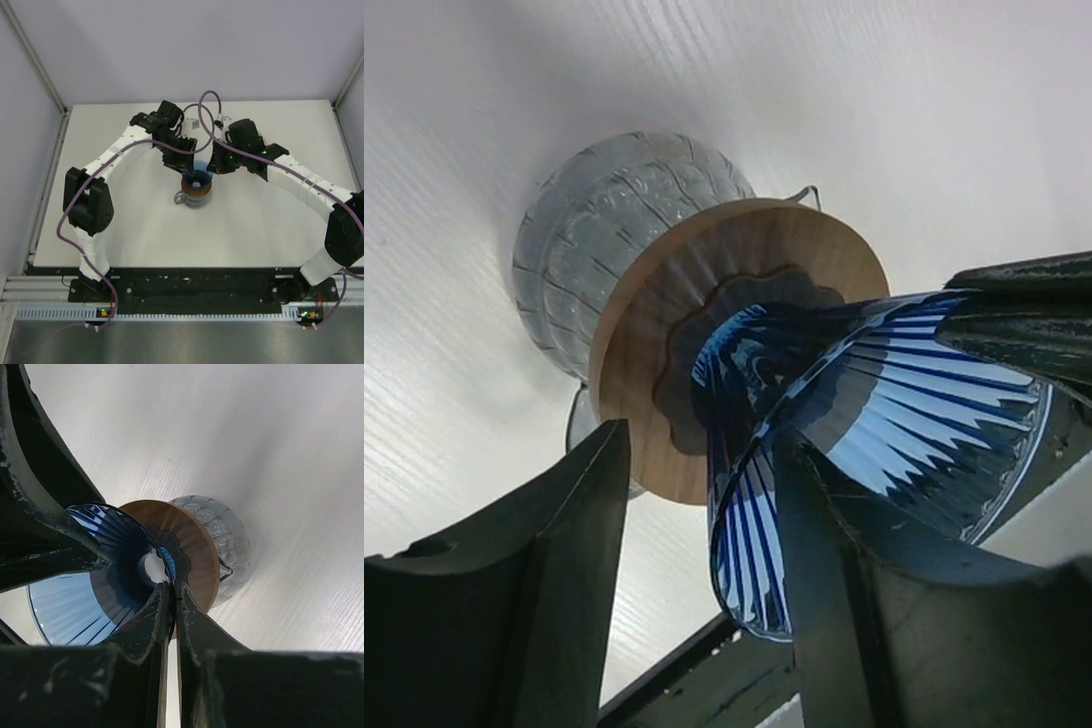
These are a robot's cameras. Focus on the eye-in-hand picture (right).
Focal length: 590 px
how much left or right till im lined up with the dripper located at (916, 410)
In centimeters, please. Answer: Right: 6.1 cm.
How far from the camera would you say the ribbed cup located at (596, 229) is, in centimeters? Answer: Approx. 20.7 cm.
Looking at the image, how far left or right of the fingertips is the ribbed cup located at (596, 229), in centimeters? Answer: Left: 3.6 cm.
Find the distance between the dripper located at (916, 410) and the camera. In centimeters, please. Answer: Approx. 16.4 cm.
